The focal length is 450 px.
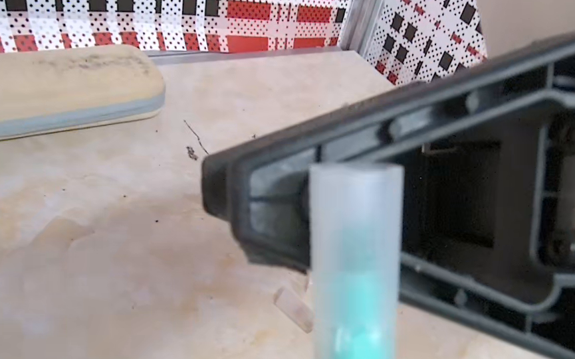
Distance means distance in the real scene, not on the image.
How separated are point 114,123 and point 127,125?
0.040 ft

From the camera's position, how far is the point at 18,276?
33.1 centimetres

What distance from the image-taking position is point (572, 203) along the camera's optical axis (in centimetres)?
8.4

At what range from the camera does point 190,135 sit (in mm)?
497

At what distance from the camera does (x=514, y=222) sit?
92 millimetres

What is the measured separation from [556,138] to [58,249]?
352 mm

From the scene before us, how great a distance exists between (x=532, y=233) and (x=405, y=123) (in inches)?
1.37

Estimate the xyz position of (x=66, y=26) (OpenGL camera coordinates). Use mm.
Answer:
(-240, 153, -580)

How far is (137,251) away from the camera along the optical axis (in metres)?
0.369

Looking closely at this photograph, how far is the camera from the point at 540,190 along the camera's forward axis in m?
0.086

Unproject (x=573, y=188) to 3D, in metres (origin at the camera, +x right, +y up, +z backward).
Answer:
(0.058, -0.002, -0.085)

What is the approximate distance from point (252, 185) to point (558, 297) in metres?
0.065

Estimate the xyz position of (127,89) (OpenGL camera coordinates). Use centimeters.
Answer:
(-14.2, 7.2, -45.9)

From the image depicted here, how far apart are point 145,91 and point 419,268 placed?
1.396ft

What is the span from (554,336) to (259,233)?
6.5 cm

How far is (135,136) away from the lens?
473 millimetres

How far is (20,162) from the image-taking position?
410 millimetres

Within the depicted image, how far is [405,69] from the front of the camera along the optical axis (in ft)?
2.516
